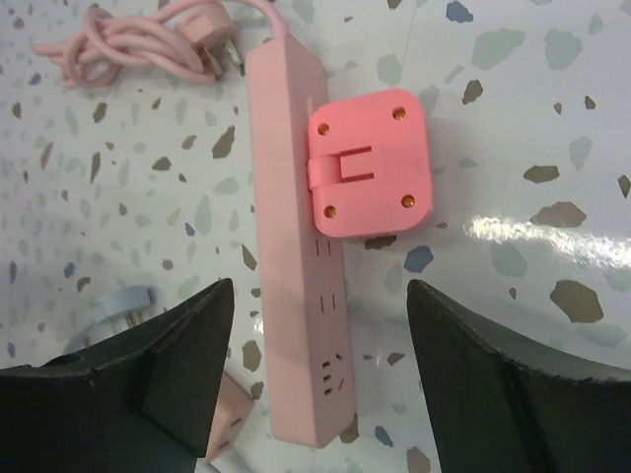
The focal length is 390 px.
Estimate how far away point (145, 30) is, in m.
0.223
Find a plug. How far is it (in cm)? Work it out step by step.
Location: (207, 27)
Edge pixels: (198, 53), (236, 29)
Span in the image = √((236 − 198)² + (53 − 29)²) = 45 px
Real span ≈ 2.8 cm
Distance = focal length × real span ÷ span in the image = 390 × 2.8 ÷ 45 = 24.3 cm
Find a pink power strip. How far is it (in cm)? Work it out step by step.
Location: (306, 322)
Edge pixels: (283, 37), (315, 446)
Span in the image = √((315 − 283)² + (446 − 37)²) = 410 px
Real span ≈ 19.4 cm
Distance = focal length × real span ÷ span in the image = 390 × 19.4 ÷ 410 = 18.5 cm
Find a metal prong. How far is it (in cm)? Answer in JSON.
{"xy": [229, 44], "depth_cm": 25.1}
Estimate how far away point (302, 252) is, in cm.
17.8
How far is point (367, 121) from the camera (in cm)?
17.6
